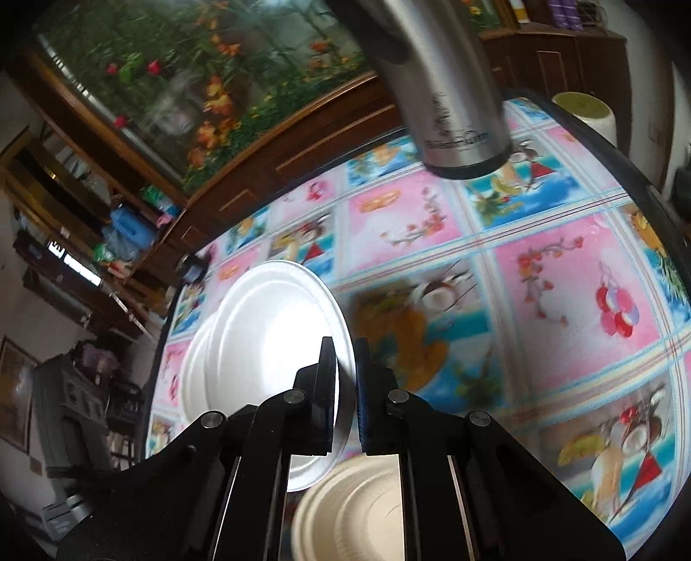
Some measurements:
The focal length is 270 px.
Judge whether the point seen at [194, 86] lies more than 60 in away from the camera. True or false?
False
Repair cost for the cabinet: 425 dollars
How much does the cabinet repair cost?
425 dollars
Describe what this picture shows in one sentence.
A black gripper holds a white dish over a table with a colourful patterned cover, with a beige dish and a steel flask also in view.
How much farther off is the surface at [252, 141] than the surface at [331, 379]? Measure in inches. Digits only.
36.3
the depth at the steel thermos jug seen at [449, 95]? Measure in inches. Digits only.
7.2
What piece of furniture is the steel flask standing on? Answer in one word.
Table
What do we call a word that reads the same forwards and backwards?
A word that reads the same in both directions is called a palindrome.
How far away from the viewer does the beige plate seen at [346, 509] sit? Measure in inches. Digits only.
5.6
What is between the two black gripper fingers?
The rim of a white dish is between the gripper fingers.
